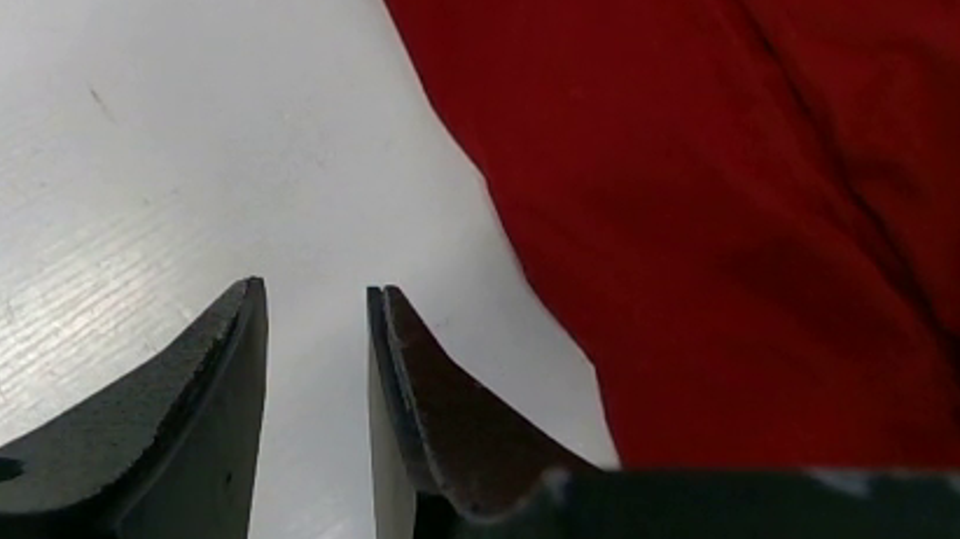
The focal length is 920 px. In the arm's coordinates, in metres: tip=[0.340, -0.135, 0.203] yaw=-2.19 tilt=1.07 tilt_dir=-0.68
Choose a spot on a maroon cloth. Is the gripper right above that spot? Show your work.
Maroon cloth: at (785, 185)
Spot straight below the gripper: (276, 337)
Error right in the image ≈ 0.198 m
Error up in the image ≈ 0.063 m
Image right, in the arm's axes = (cos(yaw), sin(yaw)) = (cos(-2.19), sin(-2.19)) = (-0.580, -0.814)
Image up, in the arm's axes = (-sin(yaw), cos(yaw)) = (0.814, -0.580)
Move = error right * image right + error up * image up = 0.198 * (-0.580, -0.814) + 0.063 * (0.814, -0.580) = (-0.064, -0.198) m
Target = tip + move = (0.340, -0.135) + (-0.064, -0.198) = (0.276, -0.333) m
Length of the move = sqrt((-0.064)^2 + (-0.198)^2) = 0.208 m
Lined up (within 0.02 m)? 0.208 >= 0.02, so no
